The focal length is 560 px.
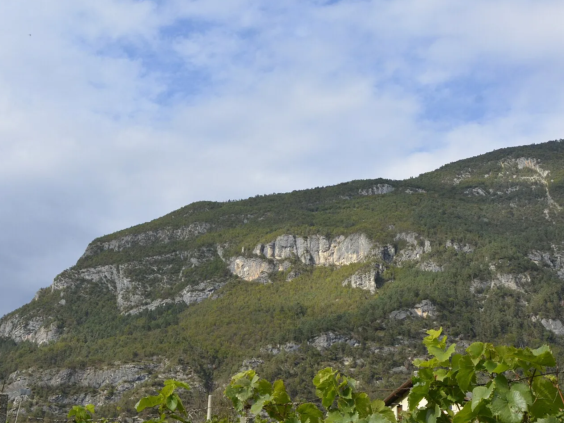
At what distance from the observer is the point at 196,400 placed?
40.4 meters

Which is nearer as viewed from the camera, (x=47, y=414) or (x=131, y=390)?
(x=47, y=414)

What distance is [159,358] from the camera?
267 feet

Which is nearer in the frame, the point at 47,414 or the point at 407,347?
the point at 47,414

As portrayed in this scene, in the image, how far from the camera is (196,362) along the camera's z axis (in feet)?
258

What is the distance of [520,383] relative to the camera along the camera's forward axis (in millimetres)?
1689

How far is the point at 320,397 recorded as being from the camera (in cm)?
247

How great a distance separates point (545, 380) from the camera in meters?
1.69

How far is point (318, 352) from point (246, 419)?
254 feet

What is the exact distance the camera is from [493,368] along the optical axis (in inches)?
70.9

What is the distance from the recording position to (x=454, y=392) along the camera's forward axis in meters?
1.96

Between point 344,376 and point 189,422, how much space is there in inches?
43.4

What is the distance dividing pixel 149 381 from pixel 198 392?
12034 millimetres

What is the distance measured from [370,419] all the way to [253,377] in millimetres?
740

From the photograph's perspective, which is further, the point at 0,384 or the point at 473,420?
the point at 0,384

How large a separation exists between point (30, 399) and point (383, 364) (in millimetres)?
44346

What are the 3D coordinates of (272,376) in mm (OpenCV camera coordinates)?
(-1133, 20508, 71409)

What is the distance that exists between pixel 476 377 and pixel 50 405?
74529mm

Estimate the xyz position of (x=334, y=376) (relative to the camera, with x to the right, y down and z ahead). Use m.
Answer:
(0.21, 0.67, 2.32)

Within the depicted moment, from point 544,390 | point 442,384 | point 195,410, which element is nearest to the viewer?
point 544,390

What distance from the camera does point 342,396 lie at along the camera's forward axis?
7.61 feet

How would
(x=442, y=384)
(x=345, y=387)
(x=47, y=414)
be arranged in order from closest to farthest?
(x=442, y=384) < (x=345, y=387) < (x=47, y=414)

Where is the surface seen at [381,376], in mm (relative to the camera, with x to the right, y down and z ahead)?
(12505, 20606, 71355)
